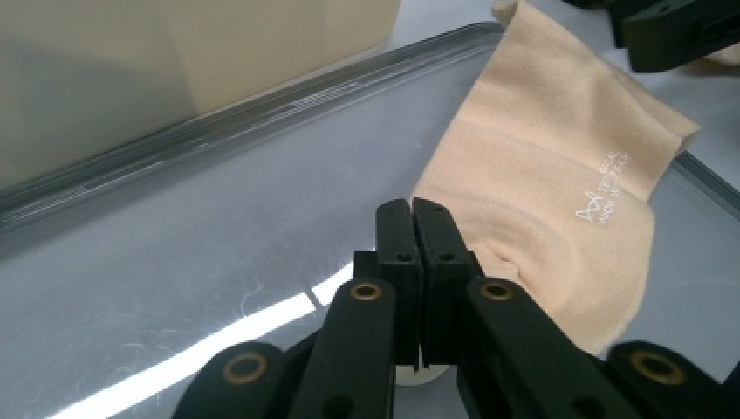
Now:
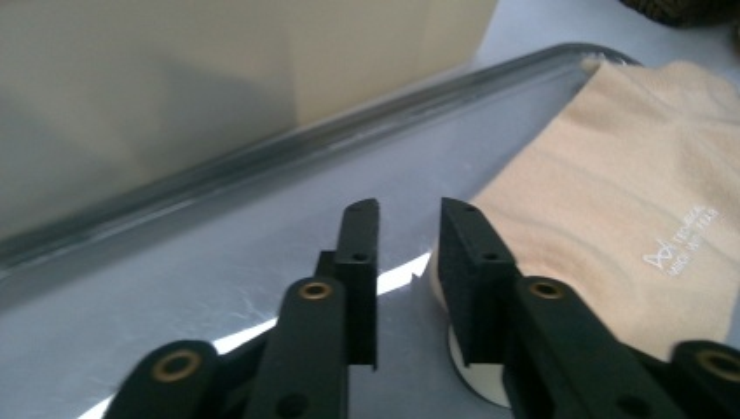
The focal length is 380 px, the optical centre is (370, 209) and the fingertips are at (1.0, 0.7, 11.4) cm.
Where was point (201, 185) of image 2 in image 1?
[88, 181]
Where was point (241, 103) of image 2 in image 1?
[122, 91]
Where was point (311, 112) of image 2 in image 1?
[211, 99]
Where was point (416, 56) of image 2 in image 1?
[321, 39]
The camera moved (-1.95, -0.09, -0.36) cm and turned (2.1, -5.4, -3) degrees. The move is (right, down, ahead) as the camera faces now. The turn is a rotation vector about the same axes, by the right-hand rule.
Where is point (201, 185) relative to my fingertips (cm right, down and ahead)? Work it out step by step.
Match in image 1: (88, 181)
Lens distortion: small
Corrected for the turn = (88, 181) rotated by (-2.1, 5.4, 3) degrees = (142, 183)
Shift in x = 142 − 201 = -59 px
Pixels from centre = 142 − 370 = -228 px
Depth = (focal length × move right − pixels from centre × move ahead) / shift = (380 × (-1.95) − (-228) × (-0.36)) / (-59) = (-741 − 82.08) / (-59) = -823.08 / (-59) = 14.0 cm
Right of the camera = (x − centre x) × depth / focal length = (201 − 370) × 14.0 / 380 = -6.2 cm
Down from the camera = (y − centre y) × depth / focal length = (185 − 209) × 14.0 / 380 = -0.9 cm
Offset = (right, down, depth) − fingertips = (-6.2, -0.9, 14.0) − (1.0, 0.7, 11.4) = (-7.2, -1.6, 2.6) cm
Between the fingers? no
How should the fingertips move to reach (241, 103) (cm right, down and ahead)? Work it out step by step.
Match in image 1: (122, 91)
Lens distortion: small
Corrected for the turn = (122, 91) rotated by (-2.1, 5.4, 3) degrees = (178, 101)
Shift in x = 178 − 241 = -63 px
Pixels from centre = 178 − 370 = -192 px
Depth = (focal length × move right − pixels from centre × move ahead) / shift = (380 × (-1.95) − (-192) × (-0.36)) / (-63) = (-741 − 69.12) / (-63) = -810.12 / (-63) = 12.9 cm
Right of the camera = (x − centre x) × depth / focal length = (241 − 370) × 12.9 / 380 = -4.4 cm
Down from the camera = (y − centre y) × depth / focal length = (103 − 209) × 12.9 / 380 = -3.6 cm
Offset = (right, down, depth) − fingertips = (-4.4, -3.6, 12.9) − (1.0, 0.7, 11.4) = (-5.4, -4.3, 1.5) cm
Between the fingers? no
